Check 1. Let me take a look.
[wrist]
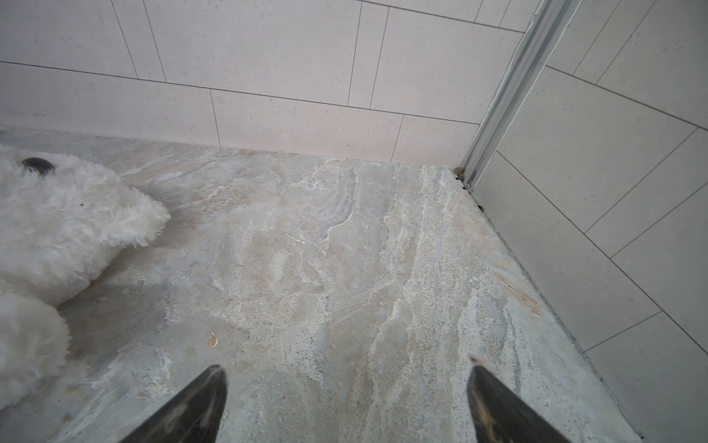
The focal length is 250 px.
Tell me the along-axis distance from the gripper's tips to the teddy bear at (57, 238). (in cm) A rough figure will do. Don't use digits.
Ten centimetres
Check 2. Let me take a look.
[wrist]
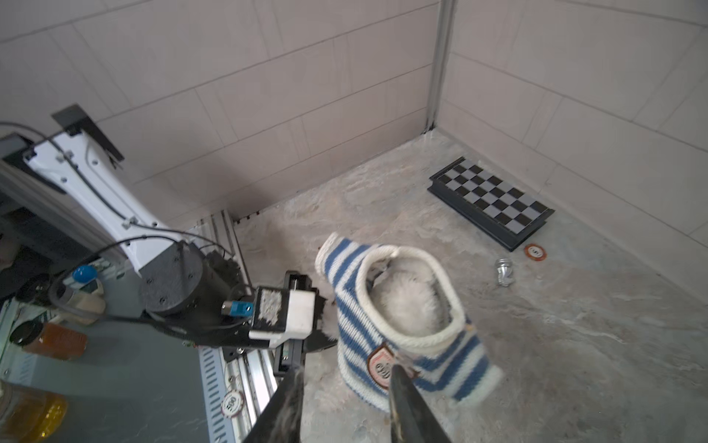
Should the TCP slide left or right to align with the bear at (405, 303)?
Right
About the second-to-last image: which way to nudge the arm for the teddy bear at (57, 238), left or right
Left
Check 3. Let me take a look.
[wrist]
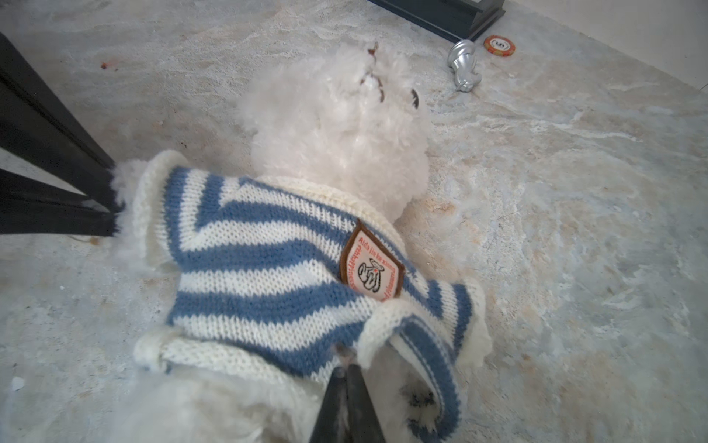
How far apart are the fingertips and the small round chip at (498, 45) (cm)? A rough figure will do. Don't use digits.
Forty-three centimetres
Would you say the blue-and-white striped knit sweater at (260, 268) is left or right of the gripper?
Left
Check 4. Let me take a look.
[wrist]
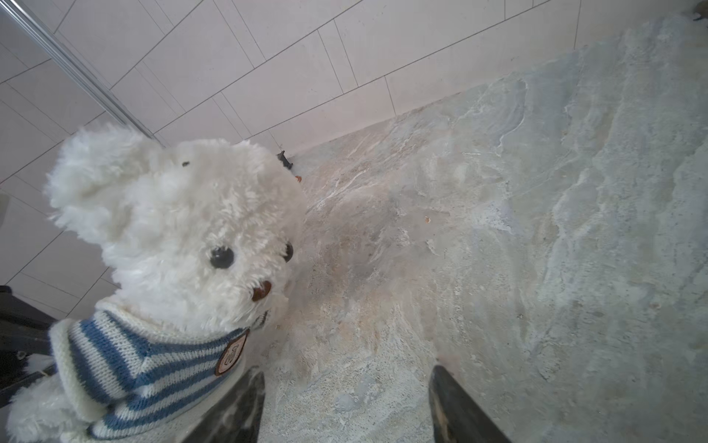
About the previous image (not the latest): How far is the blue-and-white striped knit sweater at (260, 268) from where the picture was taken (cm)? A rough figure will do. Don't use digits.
Ten centimetres
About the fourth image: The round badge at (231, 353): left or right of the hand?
Left
